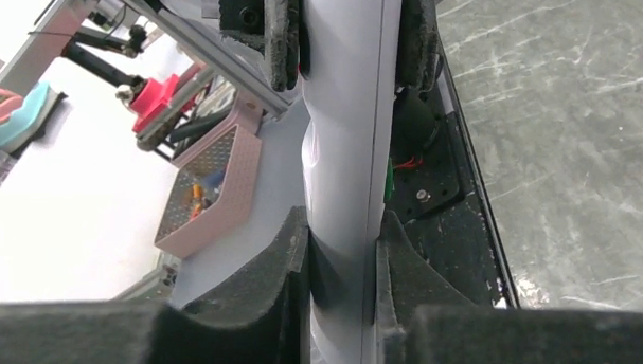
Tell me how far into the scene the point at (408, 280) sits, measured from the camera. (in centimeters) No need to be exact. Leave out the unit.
9
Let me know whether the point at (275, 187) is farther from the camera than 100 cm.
No.
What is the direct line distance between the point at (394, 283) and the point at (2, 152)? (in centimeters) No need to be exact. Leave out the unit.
316
